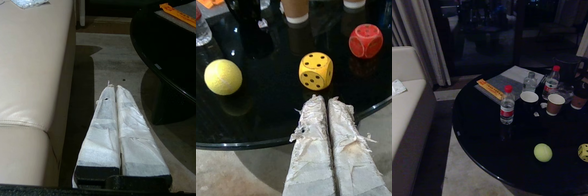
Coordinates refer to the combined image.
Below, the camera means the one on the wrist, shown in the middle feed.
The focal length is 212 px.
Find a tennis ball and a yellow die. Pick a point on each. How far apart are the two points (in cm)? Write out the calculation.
Tennis ball: at (222, 77), depth ≈ 35.9 cm
Yellow die: at (316, 71), depth ≈ 34.8 cm
Gap across the image ≈ 15.8 cm
Depth gap = 35.9 - 34.8 = 1.1 cm
Straight-line distance = √(gap across the image² + depth gap²) = √(15.8² + 1.1²) = 15.8 cm
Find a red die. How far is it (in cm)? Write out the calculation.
Pixel: (366, 40)
Opposite edges: (365, 23), (365, 59)
Size in pixels = 59 - 23 = 36 px
True size ≈ 6.6 cm
Distance from the camera = focal length × true size / size in pixels = 212 × 6.6 / 36 = 38.9 cm
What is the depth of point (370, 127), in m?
0.815
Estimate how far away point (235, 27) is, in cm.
55.5
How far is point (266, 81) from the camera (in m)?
0.415
